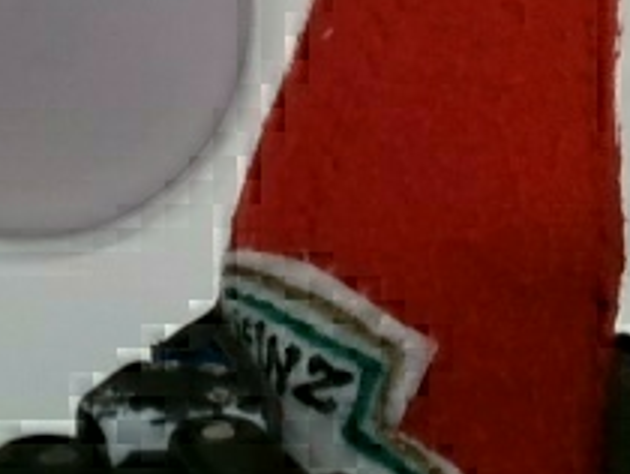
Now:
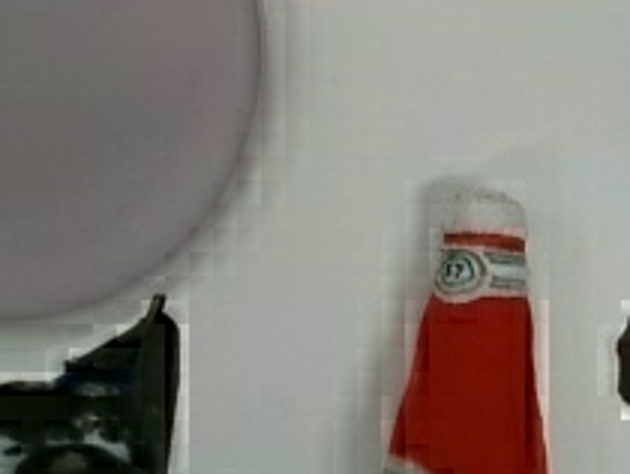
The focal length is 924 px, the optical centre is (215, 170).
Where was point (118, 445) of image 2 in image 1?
on the gripper
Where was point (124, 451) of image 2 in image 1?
on the gripper
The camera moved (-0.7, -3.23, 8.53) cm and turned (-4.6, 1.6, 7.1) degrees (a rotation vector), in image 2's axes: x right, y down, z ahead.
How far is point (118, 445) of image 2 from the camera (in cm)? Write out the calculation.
Same point in image 1: it moves with the camera, so can't triangulate
Estimated depth ≈ 10.7 cm
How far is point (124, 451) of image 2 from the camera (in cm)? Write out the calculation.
Same point in image 1: it moves with the camera, so can't triangulate
Estimated depth ≈ 10.7 cm
